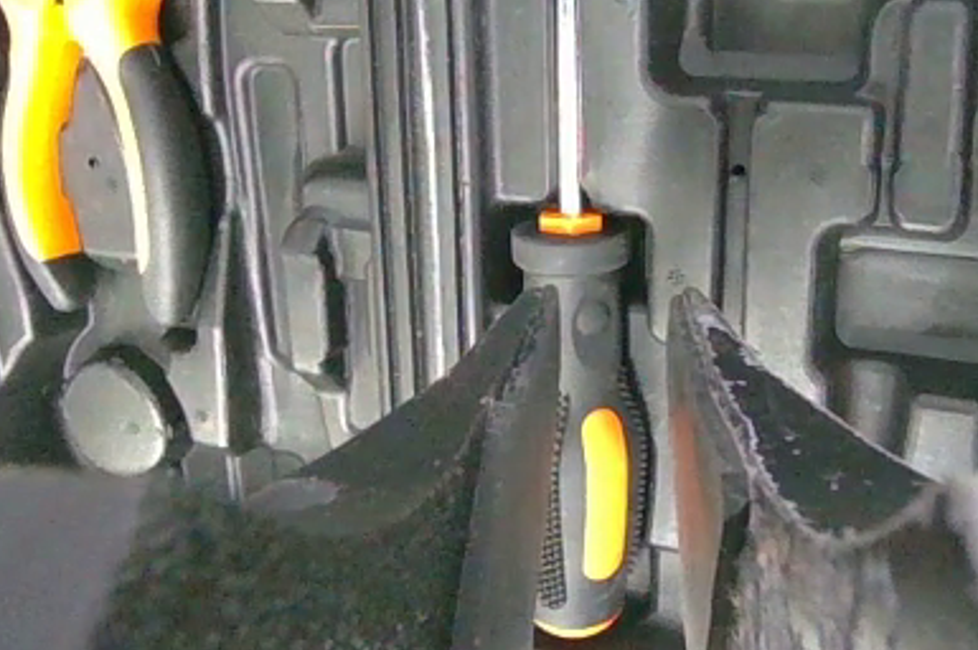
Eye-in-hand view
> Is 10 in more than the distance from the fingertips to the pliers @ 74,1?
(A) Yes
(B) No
A
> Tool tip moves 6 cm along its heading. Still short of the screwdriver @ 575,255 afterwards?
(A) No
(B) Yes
A
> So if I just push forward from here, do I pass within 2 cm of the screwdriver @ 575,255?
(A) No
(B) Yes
A
